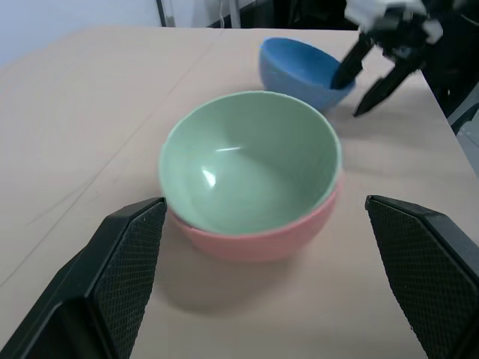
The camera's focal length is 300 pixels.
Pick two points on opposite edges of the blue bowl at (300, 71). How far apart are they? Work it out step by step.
True span ≈ 11.3 cm
Opposite edges: (260, 56), (350, 91)
Span in the image = √((350 − 260)² + (91 − 56)²) = 97 px
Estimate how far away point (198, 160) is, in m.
0.252
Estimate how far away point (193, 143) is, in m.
0.248
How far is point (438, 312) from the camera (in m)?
0.065
